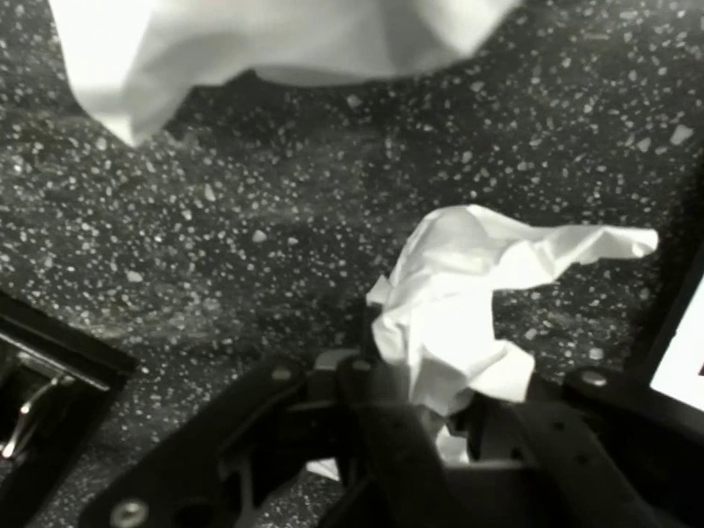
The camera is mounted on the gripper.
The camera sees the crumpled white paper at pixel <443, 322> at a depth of 13.3 centimetres.
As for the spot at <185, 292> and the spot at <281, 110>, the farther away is the spot at <185, 292>.
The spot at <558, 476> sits 8.8 centimetres from the camera.
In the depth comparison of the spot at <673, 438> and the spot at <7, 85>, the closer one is the spot at <673, 438>.
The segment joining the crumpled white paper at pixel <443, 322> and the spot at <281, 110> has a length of 7.5 centimetres.
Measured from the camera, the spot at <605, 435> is 12.0 centimetres away.
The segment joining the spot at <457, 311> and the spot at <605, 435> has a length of 4.1 centimetres.
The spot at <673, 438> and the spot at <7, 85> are 18.9 centimetres apart.
